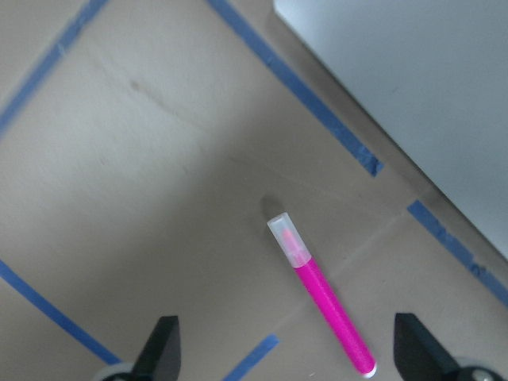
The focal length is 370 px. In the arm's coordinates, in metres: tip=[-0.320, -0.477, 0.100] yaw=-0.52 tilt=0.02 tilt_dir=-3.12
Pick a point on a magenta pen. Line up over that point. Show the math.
Magenta pen: at (281, 225)
Where the gripper would land: (277, 254)
Offset right in the image ≈ 0.002 m
Offset up in the image ≈ 0.022 m
Image right, in the arm's axes = (cos(yaw), sin(yaw)) = (cos(-0.52), sin(-0.52)) = (0.868, -0.497)
Image up, in the arm's axes = (-sin(yaw), cos(yaw)) = (0.497, 0.868)
Move = offset right * image right + offset up * image up = 0.002 * (0.868, -0.497) + 0.022 * (0.497, 0.868) = (0.013, 0.018) m
Target = tip + move = (-0.320, -0.477) + (0.013, 0.018) = (-0.307, -0.459) m
Length of the move = sqrt(0.013^2 + 0.018^2) = 0.022 m
Lined up to begin with (within 0.02 m)? 0.022 >= 0.02, so no
